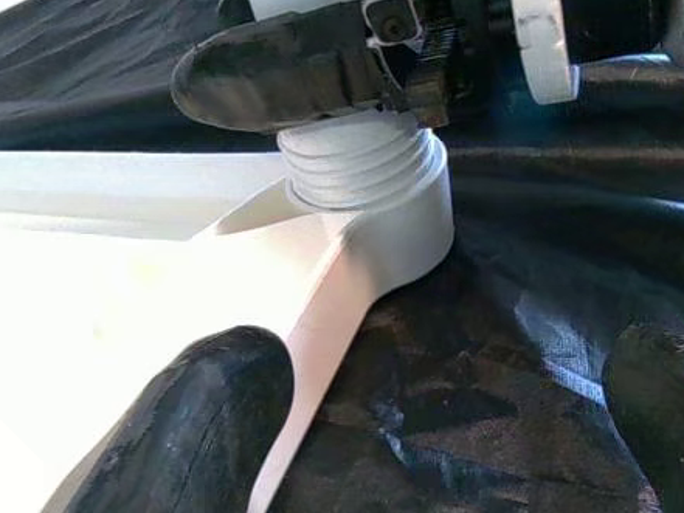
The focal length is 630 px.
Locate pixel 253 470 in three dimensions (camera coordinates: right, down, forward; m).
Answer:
(-0.012, 0.030, 0.087)

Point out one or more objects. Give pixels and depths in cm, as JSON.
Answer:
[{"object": "threaded collar", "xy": [359, 174], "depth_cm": 18.5}]

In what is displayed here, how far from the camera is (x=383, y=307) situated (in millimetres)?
207

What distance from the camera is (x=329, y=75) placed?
15.0 cm

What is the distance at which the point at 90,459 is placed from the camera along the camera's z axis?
6.7 cm

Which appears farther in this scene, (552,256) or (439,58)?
(552,256)

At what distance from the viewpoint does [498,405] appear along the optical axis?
0.162m

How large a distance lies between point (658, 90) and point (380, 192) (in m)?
0.120

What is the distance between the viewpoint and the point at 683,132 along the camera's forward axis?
0.222 meters

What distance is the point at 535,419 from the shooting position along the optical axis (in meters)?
0.155

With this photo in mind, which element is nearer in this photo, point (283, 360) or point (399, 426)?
point (283, 360)

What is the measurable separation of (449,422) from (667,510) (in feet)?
0.286

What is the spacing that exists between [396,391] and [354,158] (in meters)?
0.068

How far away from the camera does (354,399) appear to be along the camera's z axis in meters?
0.179

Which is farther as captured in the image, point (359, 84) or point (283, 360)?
point (359, 84)

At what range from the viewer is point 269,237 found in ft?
0.617

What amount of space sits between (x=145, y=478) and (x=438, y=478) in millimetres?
102

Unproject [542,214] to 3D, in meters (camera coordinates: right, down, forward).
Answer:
(0.071, -0.015, 0.219)
